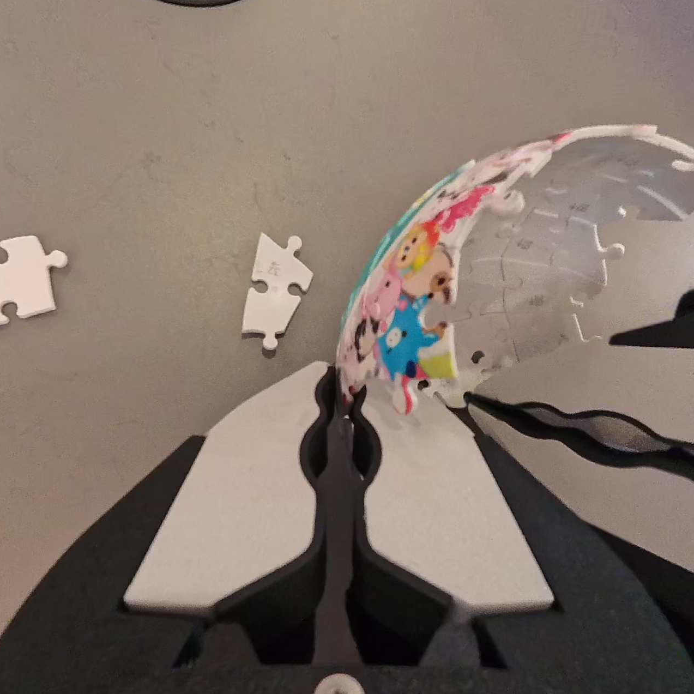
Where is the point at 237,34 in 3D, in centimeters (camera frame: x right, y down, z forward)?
(-4.5, -12.8, 20.1)

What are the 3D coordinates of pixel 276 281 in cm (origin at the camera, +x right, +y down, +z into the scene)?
(-2.8, -2.4, 17.9)

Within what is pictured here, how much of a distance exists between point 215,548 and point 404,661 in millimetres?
135

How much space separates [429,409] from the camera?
0.335 ft

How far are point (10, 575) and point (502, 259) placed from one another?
20.6 centimetres

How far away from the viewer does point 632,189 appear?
5.48 inches

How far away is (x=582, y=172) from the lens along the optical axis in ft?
0.45

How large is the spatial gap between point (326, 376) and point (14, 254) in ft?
0.40

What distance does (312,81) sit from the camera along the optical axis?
206mm

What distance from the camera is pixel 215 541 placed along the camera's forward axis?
68mm

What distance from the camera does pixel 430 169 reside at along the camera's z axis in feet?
0.70

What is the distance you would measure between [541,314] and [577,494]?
0.08m

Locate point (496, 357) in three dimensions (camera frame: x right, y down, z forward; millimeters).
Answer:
(67, 7, 196)

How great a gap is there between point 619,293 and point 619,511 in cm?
13.5

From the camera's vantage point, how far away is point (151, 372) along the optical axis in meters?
0.16

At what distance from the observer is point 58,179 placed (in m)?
0.17

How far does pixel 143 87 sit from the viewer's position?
18.5 cm
